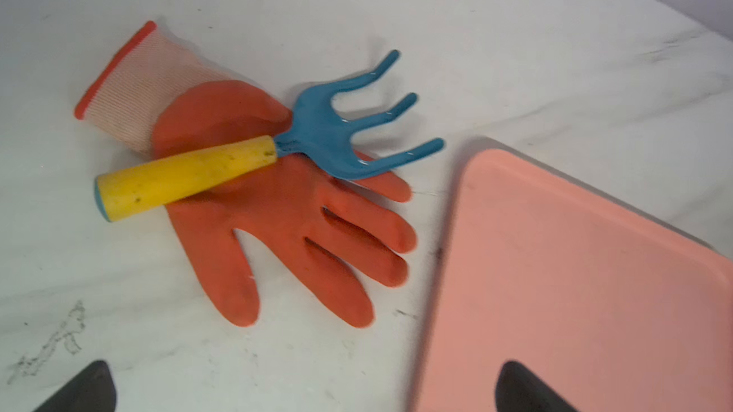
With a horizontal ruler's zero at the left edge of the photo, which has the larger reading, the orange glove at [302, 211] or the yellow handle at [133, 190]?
The orange glove.

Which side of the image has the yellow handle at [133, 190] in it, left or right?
Left.

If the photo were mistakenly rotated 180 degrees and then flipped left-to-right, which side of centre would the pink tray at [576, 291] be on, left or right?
Right.

